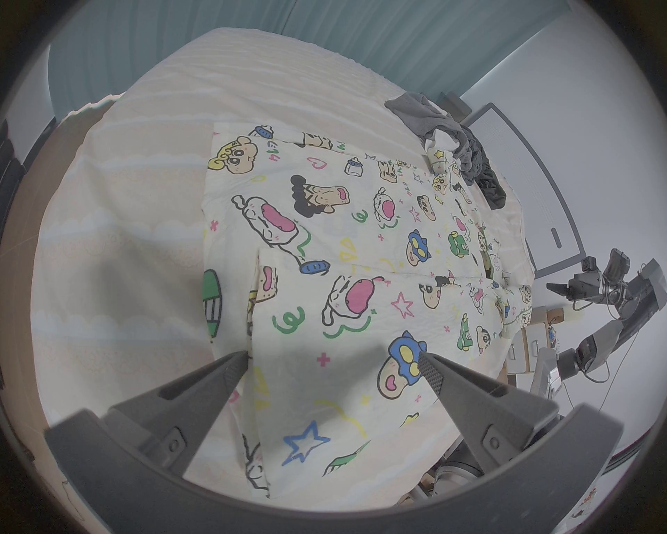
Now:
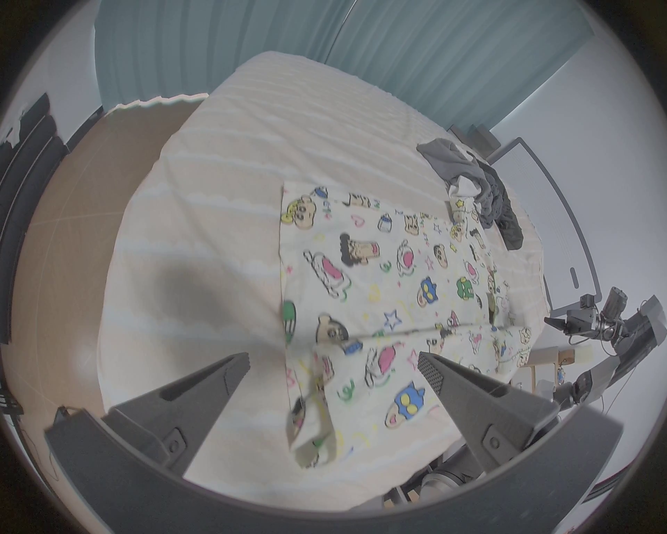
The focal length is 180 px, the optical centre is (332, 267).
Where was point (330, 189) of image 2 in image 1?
[277, 129]
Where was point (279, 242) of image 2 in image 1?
[203, 193]
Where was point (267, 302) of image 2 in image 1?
[183, 277]
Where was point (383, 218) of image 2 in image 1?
[350, 162]
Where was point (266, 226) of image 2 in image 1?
[188, 177]
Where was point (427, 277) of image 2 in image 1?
[415, 230]
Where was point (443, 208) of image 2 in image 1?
[421, 161]
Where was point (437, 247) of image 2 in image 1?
[420, 198]
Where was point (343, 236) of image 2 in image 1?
[295, 178]
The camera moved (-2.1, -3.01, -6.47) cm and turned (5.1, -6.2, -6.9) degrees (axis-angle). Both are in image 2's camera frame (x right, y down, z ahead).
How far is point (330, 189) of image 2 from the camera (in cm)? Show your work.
In image 1: (277, 129)
Lens distortion: too large to triangulate
Depth by eye ≈ 24.7 cm
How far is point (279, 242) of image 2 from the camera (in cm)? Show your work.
In image 1: (203, 193)
Lens distortion: too large to triangulate
Depth by eye ≈ 19.8 cm
